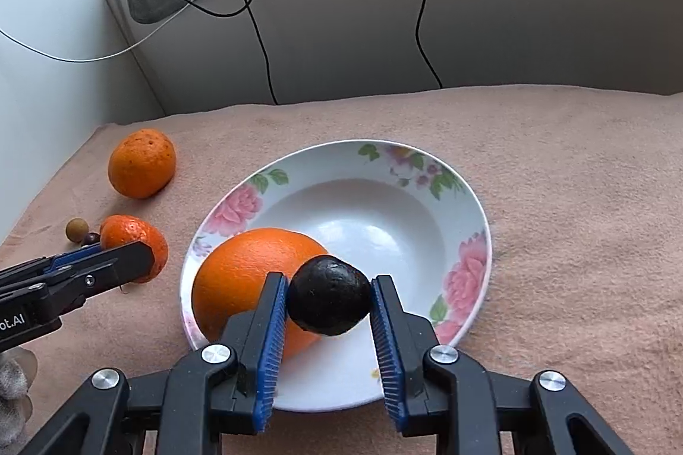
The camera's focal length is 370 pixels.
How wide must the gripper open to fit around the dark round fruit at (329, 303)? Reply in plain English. About 26 millimeters, judging by the image.
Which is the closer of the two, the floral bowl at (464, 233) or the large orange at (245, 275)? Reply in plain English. The large orange, it seems.
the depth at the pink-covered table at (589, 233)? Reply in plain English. It's roughly 181 millimeters from the lens.
